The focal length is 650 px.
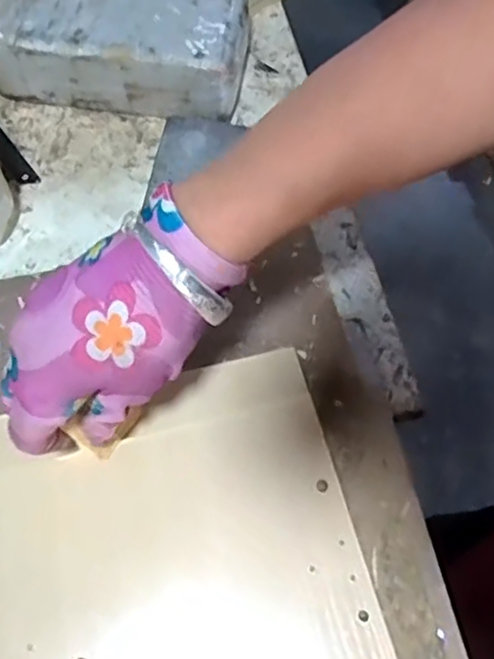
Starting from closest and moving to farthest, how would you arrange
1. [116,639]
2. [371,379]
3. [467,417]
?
[116,639] → [371,379] → [467,417]

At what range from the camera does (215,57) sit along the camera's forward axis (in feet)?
1.606

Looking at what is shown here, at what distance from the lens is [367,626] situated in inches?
13.04

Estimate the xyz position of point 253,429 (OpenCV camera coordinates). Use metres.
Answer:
(0.003, 0.056, 0.368)

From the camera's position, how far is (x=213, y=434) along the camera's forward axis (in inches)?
14.50

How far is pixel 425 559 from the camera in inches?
15.43

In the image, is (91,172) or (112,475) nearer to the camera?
(112,475)

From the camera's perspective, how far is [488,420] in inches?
54.65

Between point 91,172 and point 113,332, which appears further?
point 91,172

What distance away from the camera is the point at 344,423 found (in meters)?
0.423

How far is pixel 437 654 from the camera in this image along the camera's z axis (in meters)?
0.367

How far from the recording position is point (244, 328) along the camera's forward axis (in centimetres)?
44.6

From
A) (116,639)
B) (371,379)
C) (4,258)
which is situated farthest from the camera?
(4,258)

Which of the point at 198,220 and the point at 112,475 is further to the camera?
the point at 112,475

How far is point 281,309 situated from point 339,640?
206 mm

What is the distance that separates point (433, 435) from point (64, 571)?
1134 millimetres

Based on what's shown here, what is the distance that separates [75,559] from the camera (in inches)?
13.46

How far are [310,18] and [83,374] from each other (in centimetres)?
186.6

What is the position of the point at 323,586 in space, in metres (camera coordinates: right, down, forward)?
(0.038, 0.129, 0.338)

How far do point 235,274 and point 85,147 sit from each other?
314mm

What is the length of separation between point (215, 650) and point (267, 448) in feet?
0.334

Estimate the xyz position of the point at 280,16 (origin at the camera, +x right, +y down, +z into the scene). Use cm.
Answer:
(3.1, -29.0, 59.3)

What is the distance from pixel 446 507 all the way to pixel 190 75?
105.0cm
